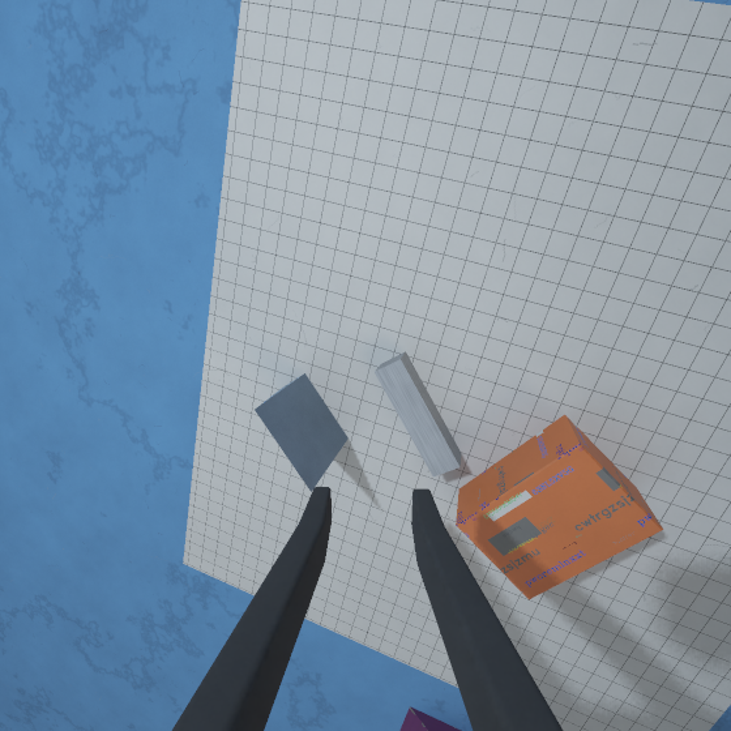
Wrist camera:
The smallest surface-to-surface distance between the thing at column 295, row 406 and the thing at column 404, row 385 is 4.5 cm.
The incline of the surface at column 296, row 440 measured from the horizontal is 90 deg.
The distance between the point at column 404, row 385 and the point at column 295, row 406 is 6.4 cm.
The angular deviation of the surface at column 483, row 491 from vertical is 0 deg.
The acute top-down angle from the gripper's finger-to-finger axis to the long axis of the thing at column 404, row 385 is 59 deg.
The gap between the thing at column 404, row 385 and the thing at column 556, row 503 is 1.7 cm.
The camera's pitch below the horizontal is 68 deg.
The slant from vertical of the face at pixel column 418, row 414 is 90 deg.
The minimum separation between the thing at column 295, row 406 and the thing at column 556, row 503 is 7.7 cm.
